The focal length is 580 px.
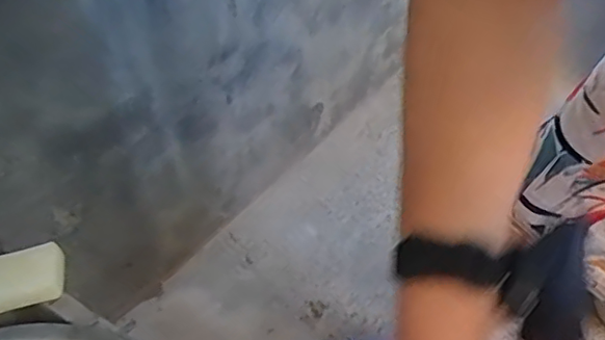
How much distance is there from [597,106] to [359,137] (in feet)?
3.123

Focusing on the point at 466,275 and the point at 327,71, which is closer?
the point at 466,275

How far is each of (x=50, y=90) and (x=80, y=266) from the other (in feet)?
0.958

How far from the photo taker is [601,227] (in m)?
0.550

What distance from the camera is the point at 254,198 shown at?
1.329 meters

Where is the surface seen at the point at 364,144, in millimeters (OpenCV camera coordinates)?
(156, -65, 1467)

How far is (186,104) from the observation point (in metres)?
1.052

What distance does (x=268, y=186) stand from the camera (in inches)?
53.73

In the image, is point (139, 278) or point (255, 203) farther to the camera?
point (255, 203)

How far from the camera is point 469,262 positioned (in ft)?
1.003

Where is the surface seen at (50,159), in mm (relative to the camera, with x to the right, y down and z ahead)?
(-365, -14, 867)

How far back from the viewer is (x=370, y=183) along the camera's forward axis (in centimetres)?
134.0

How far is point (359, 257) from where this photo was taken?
1205mm

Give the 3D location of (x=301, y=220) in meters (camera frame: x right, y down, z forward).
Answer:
(-0.001, 0.112, 1.278)

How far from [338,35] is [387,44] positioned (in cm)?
24.2

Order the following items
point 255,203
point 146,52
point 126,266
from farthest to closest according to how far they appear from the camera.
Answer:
point 255,203 > point 126,266 > point 146,52

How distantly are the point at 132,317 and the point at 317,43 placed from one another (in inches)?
27.43

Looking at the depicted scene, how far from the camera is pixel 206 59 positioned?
1.055 meters

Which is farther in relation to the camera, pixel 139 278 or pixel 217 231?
pixel 217 231

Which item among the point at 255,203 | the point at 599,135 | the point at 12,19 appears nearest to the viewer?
the point at 599,135

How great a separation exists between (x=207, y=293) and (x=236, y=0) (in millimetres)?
550

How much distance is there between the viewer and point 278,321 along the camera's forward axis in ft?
3.646

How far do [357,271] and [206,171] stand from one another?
36.4cm
